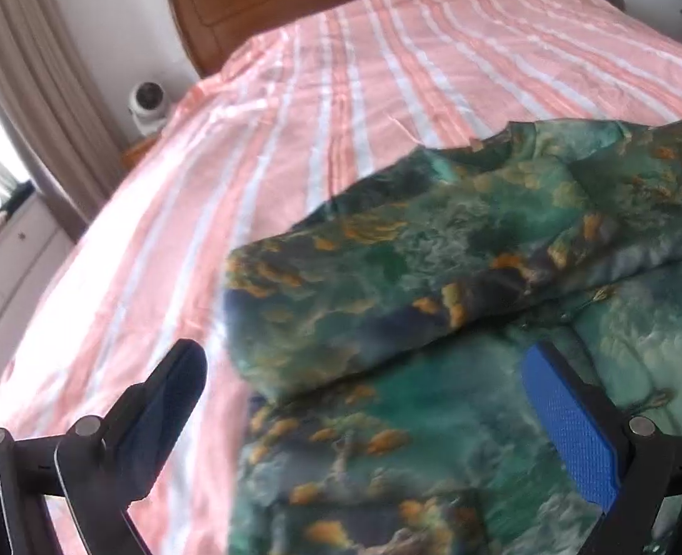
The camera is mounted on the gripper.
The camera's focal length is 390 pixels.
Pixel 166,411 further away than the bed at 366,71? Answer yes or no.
No
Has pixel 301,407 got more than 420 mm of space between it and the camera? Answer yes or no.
No
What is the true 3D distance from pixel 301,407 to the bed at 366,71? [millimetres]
~1044 mm
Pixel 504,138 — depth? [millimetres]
~482 mm
